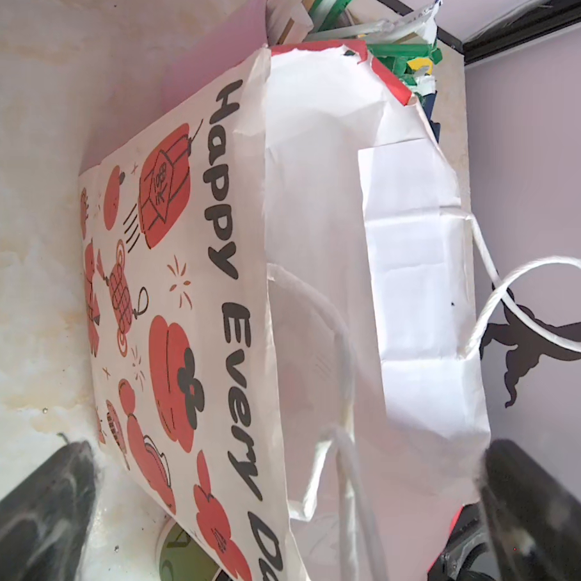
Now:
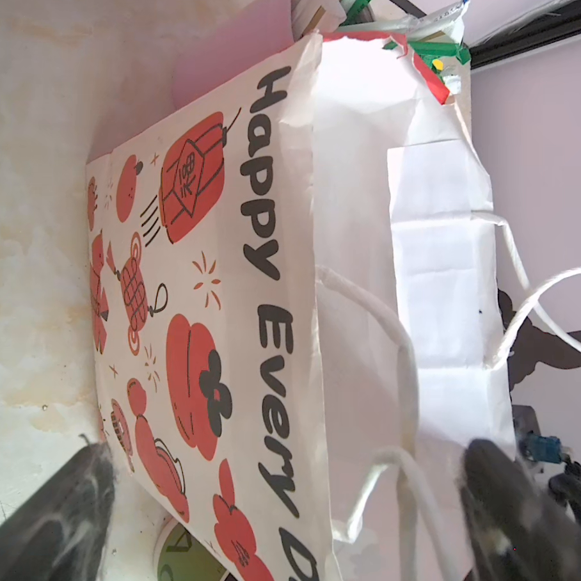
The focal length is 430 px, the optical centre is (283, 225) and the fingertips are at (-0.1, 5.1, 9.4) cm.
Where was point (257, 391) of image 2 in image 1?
[224, 384]
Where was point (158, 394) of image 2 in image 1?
[144, 392]
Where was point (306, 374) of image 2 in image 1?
[262, 365]
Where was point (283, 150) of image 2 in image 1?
[237, 157]
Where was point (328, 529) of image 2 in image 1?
[285, 509]
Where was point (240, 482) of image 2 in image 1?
[214, 471]
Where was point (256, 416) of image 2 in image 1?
[224, 407]
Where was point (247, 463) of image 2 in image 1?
[219, 452]
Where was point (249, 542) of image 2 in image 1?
[225, 528]
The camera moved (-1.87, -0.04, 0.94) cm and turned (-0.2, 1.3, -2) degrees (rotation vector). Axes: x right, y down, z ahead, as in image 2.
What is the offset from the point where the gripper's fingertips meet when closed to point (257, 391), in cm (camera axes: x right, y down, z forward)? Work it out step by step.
Same point in image 1: (224, 384)
Lens distortion: small
Corrected for the turn = (224, 384) rotated by (0.2, -1.3, 2) degrees = (209, 381)
Parallax in x = 209 - 257 = -48 px
Pixels from centre = 209 - 283 = -74 px
Depth = (focal length * move right - pixels from centre * move ahead) / parallax = (430 * (-1.87) - (-74) * 0.94) / (-48) = (-804.1 - (-69.56)) / (-48) = -734.54 / (-48) = 15.3 cm
Right of the camera: about -0.9 cm
Down from the camera: about 5.5 cm
Offset = (right, down, depth) - fingertips = (-0.9, 5.5, 15.3) - (-0.1, 5.1, 9.4) = (-0.8, 0.4, 5.9) cm
Is that point where the fingertips would close? no
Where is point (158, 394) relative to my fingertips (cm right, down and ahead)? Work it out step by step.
Same point in image 1: (144, 392)
Lens distortion: small
Corrected for the turn = (144, 392) rotated by (0.2, -1.3, 2) degrees = (128, 386)
Parallax in x = 128 - 158 = -30 px
Pixels from centre = 128 - 283 = -155 px
Depth = (focal length * move right - pixels from centre * move ahead) / parallax = (430 * (-1.87) - (-155) * 0.94) / (-30) = (-804.1 - (-145.7)) / (-30) = -658.4 / (-30) = 21.9 cm
Right of the camera: about -6.4 cm
Down from the camera: about 8.1 cm
Offset = (right, down, depth) - fingertips = (-6.4, 8.1, 21.9) - (-0.1, 5.1, 9.4) = (-6.3, 3.0, 12.5) cm
Is that point where the fingertips would close? no
